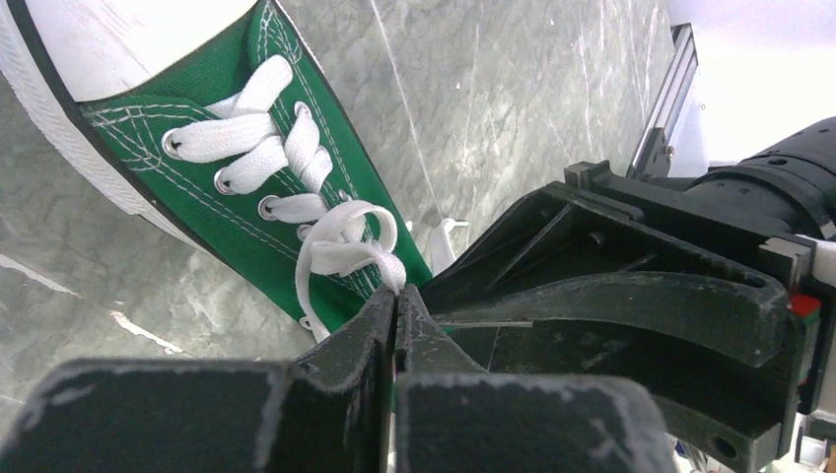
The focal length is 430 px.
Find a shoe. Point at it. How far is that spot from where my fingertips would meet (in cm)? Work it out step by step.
Where the fingertips would meet: pixel (399, 289), depth ≈ 14.9 cm
Shoe: pixel (173, 89), depth ≈ 12.3 cm
Ahead = object depth - fingertip depth = 12.3 - 14.9 = -2.6 cm
Right of the fingertips ≈ -6.5 cm
Down from the fingertips ≈ -6.1 cm
Total distance = √(ahead² + right² + down²) = √((-2.6)² + (-6.5)² + (-6.1)²) = 9.3 cm
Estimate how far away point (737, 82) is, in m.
0.628
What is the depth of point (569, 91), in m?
0.373
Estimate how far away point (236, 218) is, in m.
0.142
